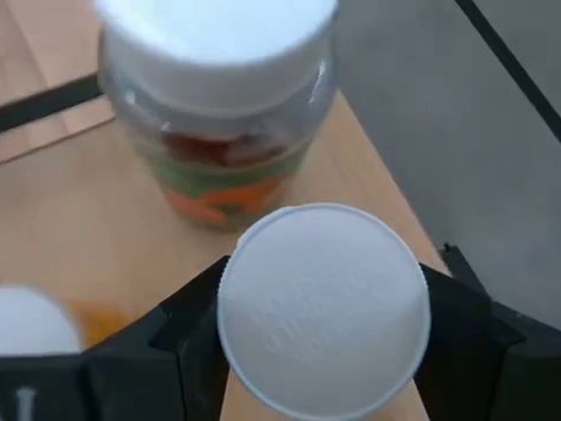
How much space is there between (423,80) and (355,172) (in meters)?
1.04

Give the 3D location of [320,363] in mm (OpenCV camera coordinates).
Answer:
(8, 31, 76)

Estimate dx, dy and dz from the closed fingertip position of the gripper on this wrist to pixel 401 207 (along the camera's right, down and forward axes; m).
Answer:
(0.048, -0.020, 0.076)

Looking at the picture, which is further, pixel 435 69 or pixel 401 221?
pixel 435 69

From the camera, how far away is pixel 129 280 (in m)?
0.16

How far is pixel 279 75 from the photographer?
7.7 centimetres

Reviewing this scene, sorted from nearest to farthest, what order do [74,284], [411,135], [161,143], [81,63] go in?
[161,143]
[74,284]
[81,63]
[411,135]

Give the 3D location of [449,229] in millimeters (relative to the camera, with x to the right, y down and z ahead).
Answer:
(433, 49, 966)

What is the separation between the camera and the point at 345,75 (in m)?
1.06

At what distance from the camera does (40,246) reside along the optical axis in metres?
0.16

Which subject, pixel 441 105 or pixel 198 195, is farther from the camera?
pixel 441 105

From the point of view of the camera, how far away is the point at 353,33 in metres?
1.10

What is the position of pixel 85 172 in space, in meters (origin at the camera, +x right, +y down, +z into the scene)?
(-0.089, -0.017, 0.173)

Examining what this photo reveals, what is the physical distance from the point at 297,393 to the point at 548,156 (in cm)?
126.1

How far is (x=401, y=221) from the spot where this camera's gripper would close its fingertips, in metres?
0.09

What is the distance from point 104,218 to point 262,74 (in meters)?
0.12

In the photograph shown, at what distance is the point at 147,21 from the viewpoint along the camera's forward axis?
71mm

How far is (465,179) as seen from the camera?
3.325 ft

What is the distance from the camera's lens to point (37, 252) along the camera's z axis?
16.1cm

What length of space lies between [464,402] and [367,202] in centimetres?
12.1

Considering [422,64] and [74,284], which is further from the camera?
[422,64]

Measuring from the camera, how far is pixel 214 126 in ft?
0.29

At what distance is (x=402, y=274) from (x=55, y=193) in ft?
0.51

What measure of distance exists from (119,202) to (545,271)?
1.11 metres

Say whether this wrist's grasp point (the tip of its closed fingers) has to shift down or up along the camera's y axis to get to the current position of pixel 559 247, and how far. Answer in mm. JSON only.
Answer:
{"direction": "down", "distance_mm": 79}

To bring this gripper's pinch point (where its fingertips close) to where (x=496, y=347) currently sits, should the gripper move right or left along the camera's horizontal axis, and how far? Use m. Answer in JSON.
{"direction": "right", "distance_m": 0.024}

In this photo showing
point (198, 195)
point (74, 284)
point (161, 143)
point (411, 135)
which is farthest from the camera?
point (411, 135)
